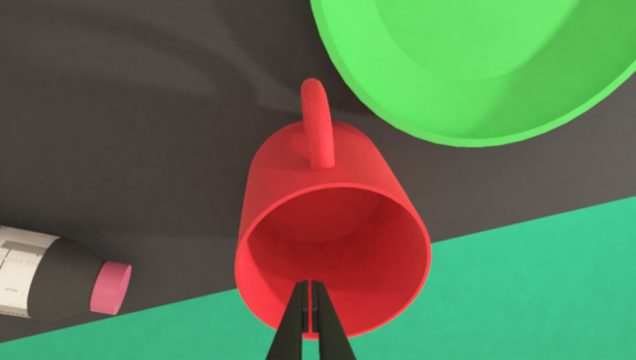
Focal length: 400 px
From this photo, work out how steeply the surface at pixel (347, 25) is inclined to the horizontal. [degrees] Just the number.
34
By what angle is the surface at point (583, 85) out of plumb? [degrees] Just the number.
45
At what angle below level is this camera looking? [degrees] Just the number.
62
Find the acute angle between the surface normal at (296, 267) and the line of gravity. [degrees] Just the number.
89
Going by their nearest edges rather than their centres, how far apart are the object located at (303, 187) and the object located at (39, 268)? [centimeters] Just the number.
8.1
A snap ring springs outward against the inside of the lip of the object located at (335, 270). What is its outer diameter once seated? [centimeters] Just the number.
8.5
